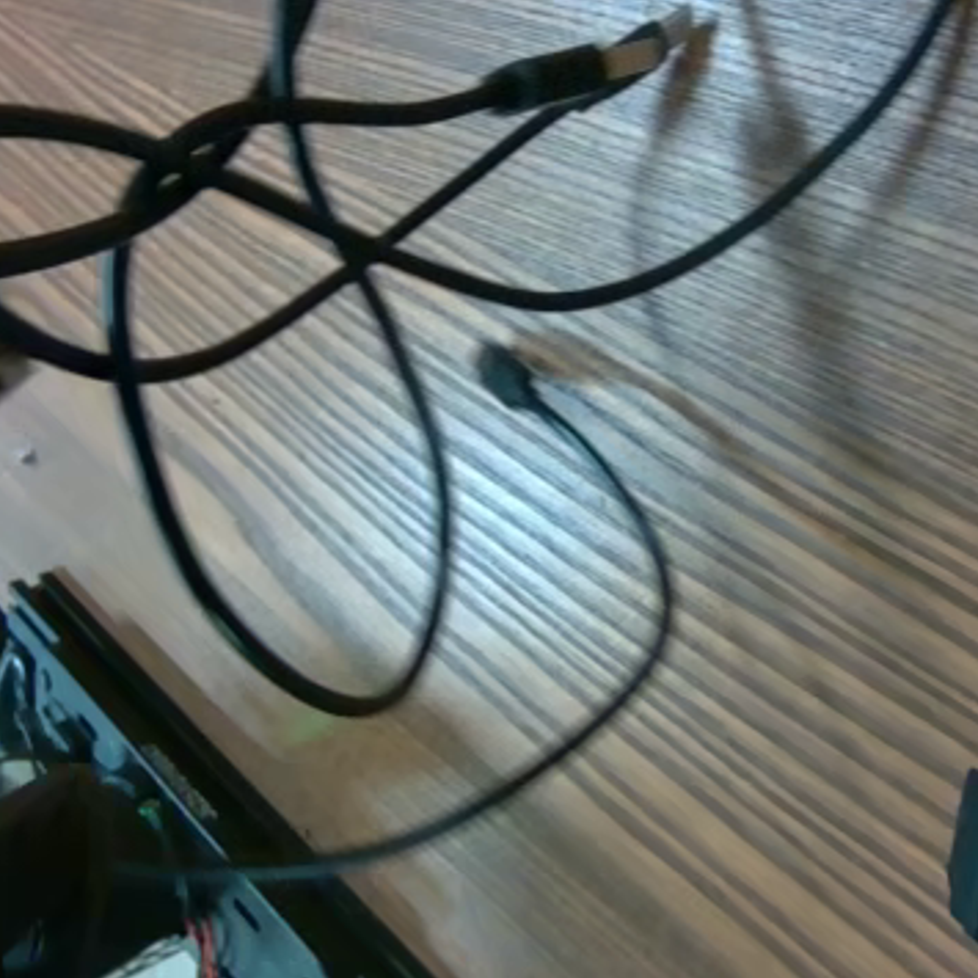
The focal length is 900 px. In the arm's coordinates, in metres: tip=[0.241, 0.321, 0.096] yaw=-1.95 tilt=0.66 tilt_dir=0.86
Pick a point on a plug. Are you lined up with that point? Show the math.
Plug: at (596, 67)
Going straight down, the gripper lands at: (862, 563)
Offset right in the picture: about -0.060 m
Offset up in the picture: about 0.098 m
Picture right, in the arm's axes = (cos(yaw), sin(yaw)) = (cos(-1.95), sin(-1.95)) = (-0.370, -0.929)
Picture up, in the arm's axes = (-sin(yaw), cos(yaw)) = (0.929, -0.370)
Move = offset right * picture right + offset up * picture up = -0.060 * (-0.370, -0.929) + 0.098 * (0.929, -0.370) = (0.113, 0.019) m
New position = tip + move = (0.241, 0.321) + (0.113, 0.019) = (0.354, 0.340) m
Length of the move = sqrt(0.113^2 + 0.019^2) = 0.115 m
Lined up (within 0.02 m)? 0.115 >= 0.02, so no
